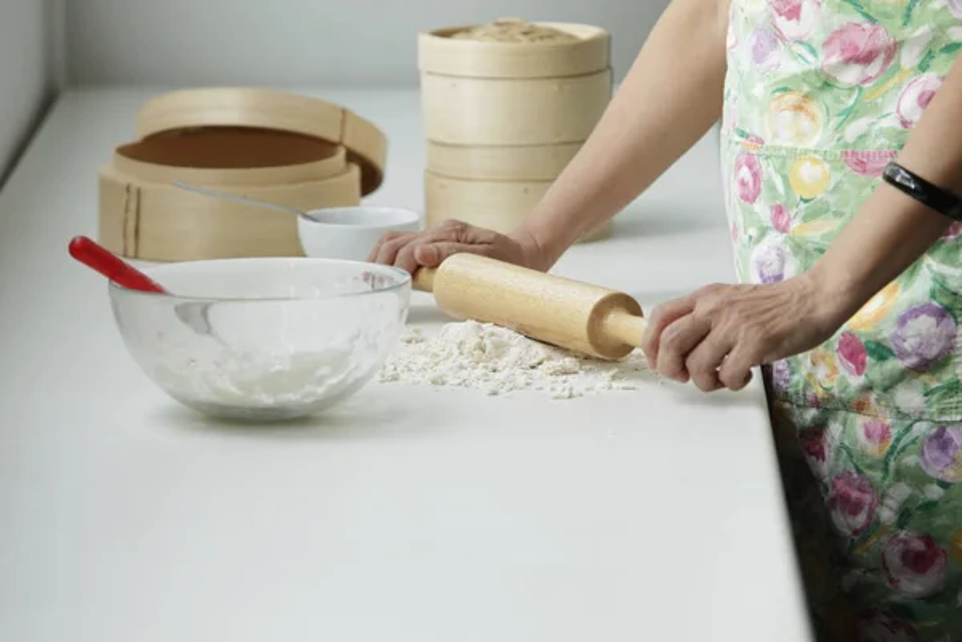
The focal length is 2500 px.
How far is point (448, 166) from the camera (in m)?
2.770
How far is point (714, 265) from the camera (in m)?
2.640
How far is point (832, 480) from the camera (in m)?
2.206
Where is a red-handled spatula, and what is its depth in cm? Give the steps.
Pixel: (137, 281)
Edges: (71, 241), (222, 341)
Size in the image = sqrt((222 - 71)**2 + (341 - 241)**2) = 181 px
Real size ~ 14.2 cm
Distance from the camera = focal length * real size / size in the image = 2500 * 14.2 / 181 = 196.1 cm
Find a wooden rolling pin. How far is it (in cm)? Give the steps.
Pixel: (536, 305)
Edges: (416, 273), (642, 333)
Size in the image = sqrt((642 - 416)**2 + (333 - 273)**2) = 234 px
Real size ~ 20.3 cm
Distance from the camera = focal length * real size / size in the image = 2500 * 20.3 / 234 = 216.9 cm
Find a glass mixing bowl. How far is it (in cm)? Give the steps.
Pixel: (263, 333)
Edges: (125, 339), (404, 320)
Size in the image = sqrt((404 - 125)**2 + (339 - 320)**2) = 280 px
Real size ~ 22.2 cm
Distance from the camera = focal length * real size / size in the image = 2500 * 22.2 / 280 = 198.2 cm
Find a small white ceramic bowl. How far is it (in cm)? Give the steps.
Pixel: (351, 230)
Edges: (300, 239), (419, 217)
Size in the image = sqrt((419 - 300)**2 + (239 - 217)**2) = 121 px
Real size ~ 12.1 cm
Distance from the camera = focal length * real size / size in the image = 2500 * 12.1 / 121 = 250.0 cm
